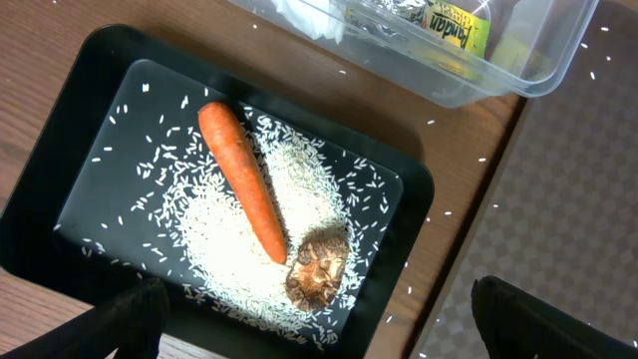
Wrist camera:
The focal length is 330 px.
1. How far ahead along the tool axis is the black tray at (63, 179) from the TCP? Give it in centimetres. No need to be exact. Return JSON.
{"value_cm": 15}
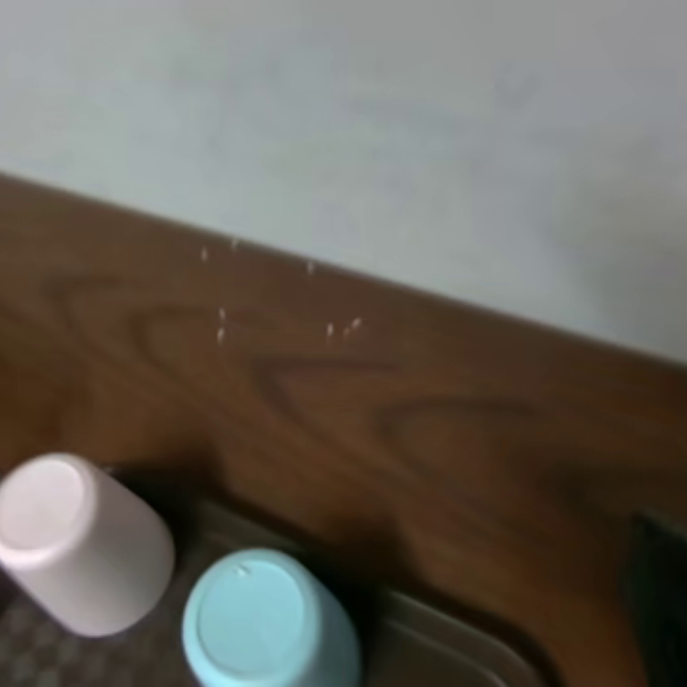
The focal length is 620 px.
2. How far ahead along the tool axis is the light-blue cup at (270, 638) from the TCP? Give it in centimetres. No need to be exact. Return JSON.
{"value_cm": 10}
